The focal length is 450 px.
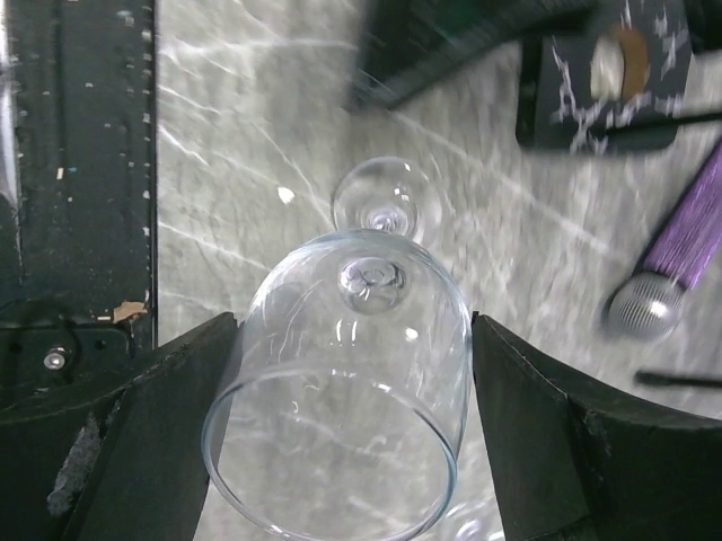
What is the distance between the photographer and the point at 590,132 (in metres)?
0.315

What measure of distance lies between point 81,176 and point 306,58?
0.461ft

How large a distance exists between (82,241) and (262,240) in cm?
9.8

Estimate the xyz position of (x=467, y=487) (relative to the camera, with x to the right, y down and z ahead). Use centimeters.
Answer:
(8.8, 19.6, 39.4)

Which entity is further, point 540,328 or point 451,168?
point 540,328

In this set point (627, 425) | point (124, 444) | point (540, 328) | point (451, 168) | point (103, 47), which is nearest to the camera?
point (627, 425)

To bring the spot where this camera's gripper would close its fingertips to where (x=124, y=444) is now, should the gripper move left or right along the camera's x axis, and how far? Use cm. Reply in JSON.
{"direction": "left", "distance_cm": 3.8}

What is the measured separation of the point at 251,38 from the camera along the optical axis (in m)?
0.246

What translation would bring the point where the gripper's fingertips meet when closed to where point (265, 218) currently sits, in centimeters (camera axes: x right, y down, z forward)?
(-5.9, -4.9, 12.6)

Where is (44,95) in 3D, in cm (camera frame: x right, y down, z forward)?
(-16.4, -8.7, 22.1)

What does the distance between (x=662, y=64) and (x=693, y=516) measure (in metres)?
0.370

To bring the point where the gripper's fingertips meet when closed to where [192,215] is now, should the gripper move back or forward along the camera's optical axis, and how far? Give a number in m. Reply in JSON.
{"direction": "forward", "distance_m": 0.111}

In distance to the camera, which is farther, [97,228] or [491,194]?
[491,194]

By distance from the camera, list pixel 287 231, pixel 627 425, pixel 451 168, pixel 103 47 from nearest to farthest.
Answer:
pixel 627 425, pixel 103 47, pixel 287 231, pixel 451 168

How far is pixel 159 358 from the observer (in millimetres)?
100

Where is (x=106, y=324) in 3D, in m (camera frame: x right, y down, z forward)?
(-0.152, 0.032, 0.254)

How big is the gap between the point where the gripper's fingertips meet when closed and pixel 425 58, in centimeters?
10.6

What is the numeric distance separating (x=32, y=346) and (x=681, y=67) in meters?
0.468

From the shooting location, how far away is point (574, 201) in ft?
1.150

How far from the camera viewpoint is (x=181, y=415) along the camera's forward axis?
101mm

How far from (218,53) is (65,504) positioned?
23.8 centimetres

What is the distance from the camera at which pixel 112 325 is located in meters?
0.255

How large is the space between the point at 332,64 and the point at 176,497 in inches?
9.46

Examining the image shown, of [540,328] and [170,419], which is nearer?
[170,419]

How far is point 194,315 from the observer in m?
0.276

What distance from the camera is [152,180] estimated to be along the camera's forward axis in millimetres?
249

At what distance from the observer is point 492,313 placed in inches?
13.88
